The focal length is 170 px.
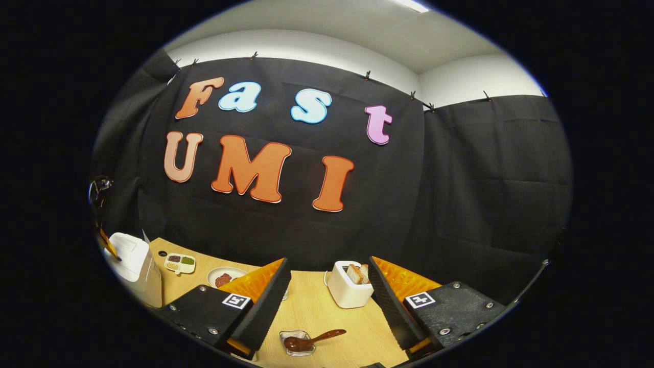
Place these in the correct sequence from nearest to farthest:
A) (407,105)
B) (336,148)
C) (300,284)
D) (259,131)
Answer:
(300,284)
(259,131)
(336,148)
(407,105)

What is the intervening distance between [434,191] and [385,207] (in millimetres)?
337

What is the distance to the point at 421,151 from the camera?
98.1 cm

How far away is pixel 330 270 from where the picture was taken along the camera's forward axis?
2.861ft

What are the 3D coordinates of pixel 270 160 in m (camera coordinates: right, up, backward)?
(-0.276, 0.148, -0.736)

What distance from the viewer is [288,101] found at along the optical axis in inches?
28.86

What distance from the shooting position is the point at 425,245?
0.798 meters

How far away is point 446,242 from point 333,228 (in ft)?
2.126

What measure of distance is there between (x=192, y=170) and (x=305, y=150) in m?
0.633

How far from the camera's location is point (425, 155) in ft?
3.206

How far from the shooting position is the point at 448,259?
2.044ft

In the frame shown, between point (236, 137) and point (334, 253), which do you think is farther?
point (334, 253)

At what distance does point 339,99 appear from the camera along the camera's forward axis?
0.802 m

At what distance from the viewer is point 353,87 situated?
818mm

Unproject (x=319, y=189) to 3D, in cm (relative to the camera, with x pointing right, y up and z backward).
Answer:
(-4.5, -0.9, -81.4)

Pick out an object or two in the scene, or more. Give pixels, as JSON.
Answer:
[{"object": "small divided dish", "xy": [180, 262]}, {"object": "wooden spoon", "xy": [314, 339]}, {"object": "cooker", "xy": [130, 266]}]

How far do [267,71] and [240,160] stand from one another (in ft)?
2.061
